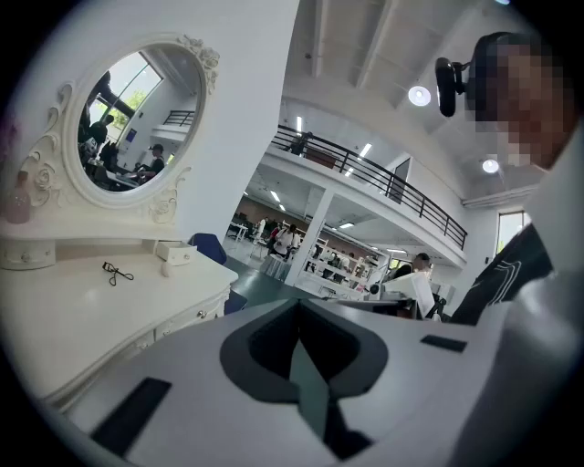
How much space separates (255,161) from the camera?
124.0 cm

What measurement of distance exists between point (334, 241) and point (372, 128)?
445.9 cm

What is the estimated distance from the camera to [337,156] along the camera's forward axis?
3.46 m

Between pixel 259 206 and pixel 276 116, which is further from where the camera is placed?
pixel 259 206

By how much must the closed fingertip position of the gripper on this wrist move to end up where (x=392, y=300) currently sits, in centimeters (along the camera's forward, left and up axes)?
(5.7, -13.9, -4.8)

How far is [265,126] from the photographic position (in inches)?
41.61

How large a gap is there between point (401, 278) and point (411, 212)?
13.568 ft

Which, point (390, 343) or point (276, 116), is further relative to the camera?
point (276, 116)

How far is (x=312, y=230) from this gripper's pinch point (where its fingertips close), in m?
2.98

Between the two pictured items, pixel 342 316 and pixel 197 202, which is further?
pixel 197 202

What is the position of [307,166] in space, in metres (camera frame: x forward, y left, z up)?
(3.115, -0.320, 1.580)

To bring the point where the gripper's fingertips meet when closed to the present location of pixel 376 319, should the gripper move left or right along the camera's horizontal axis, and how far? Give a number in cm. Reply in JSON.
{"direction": "right", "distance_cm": 3.9}

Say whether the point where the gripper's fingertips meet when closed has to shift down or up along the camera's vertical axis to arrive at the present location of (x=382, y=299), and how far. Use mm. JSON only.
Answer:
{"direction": "down", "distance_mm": 55}

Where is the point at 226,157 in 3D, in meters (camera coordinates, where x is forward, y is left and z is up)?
(0.817, 0.455, 0.510)

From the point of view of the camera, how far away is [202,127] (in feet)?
1.59

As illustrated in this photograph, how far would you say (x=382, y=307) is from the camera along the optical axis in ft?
0.48

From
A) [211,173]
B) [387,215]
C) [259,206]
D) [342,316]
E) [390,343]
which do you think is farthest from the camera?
[259,206]

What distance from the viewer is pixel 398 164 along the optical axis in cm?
399.8

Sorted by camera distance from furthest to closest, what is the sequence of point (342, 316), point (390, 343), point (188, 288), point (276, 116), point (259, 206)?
1. point (259, 206)
2. point (276, 116)
3. point (188, 288)
4. point (342, 316)
5. point (390, 343)

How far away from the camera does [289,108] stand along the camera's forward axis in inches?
152.28

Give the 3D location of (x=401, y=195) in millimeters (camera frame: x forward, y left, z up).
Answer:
(3250, -3060, 1035)

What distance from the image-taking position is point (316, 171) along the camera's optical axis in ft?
10.21

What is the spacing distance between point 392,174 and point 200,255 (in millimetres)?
4475

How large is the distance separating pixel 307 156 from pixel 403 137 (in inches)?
124.79

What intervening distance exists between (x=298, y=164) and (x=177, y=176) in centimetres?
308.2

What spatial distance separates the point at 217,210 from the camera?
1018 millimetres

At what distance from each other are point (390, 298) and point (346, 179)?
3.39 metres
